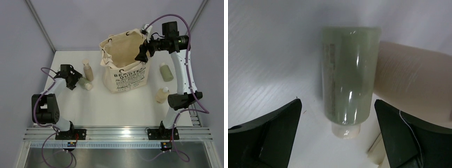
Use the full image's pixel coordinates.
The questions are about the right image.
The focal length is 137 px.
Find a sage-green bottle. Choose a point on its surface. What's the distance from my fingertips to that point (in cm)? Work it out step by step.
Where the fingertips would meet: pixel (338, 102), depth ≈ 14.9 cm
Sage-green bottle: pixel (347, 88), depth ≈ 15.6 cm
Forward = object depth - fingertip depth = 15.6 - 14.9 = 0.7 cm
Right of the fingertips ≈ 0.9 cm
Down from the fingertips ≈ -1.6 cm
Distance = √(forward² + right² + down²) = √(0.7² + 0.9² + (-1.6)²) = 2.0 cm
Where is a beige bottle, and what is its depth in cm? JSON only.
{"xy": [410, 84], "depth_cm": 15.4}
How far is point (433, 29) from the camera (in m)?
0.279
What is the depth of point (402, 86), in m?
0.162
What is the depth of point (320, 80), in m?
0.205
